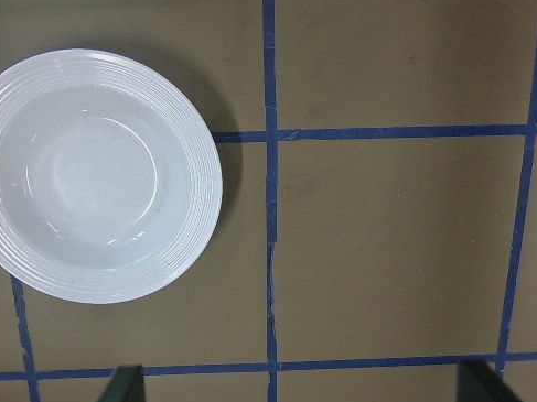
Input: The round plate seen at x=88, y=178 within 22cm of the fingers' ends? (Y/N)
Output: N
